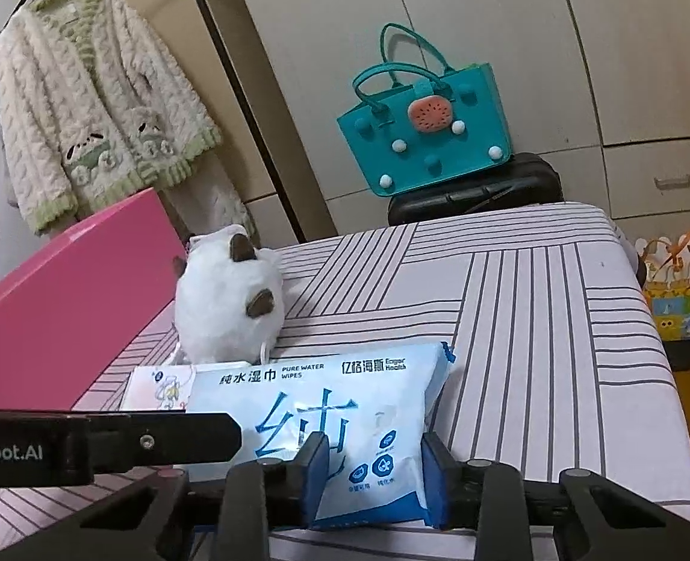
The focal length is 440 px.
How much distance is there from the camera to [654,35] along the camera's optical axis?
702 mm

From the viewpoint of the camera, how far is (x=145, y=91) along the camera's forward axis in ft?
3.44

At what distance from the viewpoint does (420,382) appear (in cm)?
15.1

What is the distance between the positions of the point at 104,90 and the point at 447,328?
3.646 ft

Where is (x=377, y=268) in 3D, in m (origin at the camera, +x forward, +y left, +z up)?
(0.327, -0.023, 0.009)

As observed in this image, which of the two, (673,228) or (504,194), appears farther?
(673,228)

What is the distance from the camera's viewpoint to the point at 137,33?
0.99 metres

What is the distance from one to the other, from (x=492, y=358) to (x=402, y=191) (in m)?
0.74

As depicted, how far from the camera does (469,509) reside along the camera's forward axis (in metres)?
0.09

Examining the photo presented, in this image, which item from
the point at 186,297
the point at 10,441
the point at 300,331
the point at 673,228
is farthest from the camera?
the point at 673,228

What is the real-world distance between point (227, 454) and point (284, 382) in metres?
0.04

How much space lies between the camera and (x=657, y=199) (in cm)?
88.5

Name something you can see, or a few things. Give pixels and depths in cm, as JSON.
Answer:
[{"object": "white tissue pack", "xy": [159, 385], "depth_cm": 21.9}, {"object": "pink box wall", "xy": [47, 313], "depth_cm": 30.8}]

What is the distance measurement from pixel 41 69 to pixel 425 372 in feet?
3.74

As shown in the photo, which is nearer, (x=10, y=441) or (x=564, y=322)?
(x=10, y=441)

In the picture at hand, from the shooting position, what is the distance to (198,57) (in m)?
1.13

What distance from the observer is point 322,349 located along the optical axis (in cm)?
25.6

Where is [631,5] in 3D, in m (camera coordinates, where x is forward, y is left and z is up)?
(0.687, -0.595, 0.630)
